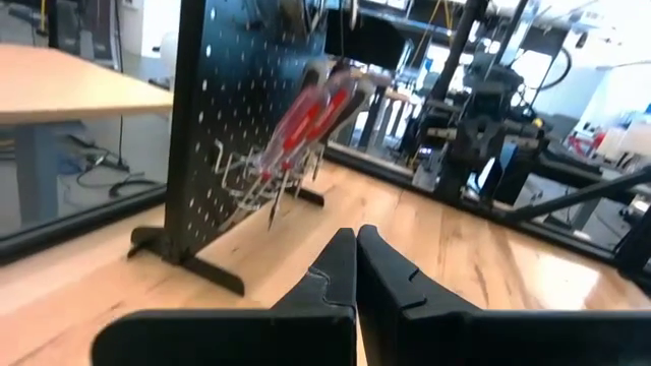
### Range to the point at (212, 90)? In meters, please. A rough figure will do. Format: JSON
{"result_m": 0.28}

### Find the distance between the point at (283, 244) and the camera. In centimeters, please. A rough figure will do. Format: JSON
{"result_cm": 41}

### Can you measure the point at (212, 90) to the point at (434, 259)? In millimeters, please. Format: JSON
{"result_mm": 371}

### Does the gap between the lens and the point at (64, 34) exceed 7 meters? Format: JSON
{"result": false}

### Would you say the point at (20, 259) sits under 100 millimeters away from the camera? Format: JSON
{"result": false}

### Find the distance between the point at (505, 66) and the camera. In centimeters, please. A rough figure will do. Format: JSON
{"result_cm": 54}

